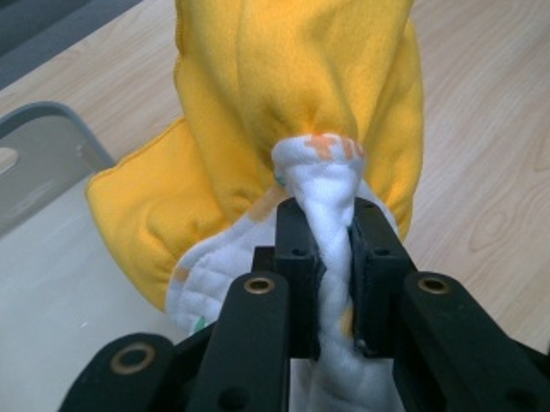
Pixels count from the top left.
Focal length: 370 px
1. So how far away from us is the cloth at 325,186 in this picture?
It's about 9 cm away.
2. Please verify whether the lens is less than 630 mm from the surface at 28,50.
no
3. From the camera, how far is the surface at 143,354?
Close to 6 cm.
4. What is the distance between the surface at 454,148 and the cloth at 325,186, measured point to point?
About 28 cm.
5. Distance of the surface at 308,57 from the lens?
Roughly 9 cm.
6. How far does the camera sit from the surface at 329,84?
9 cm, roughly.
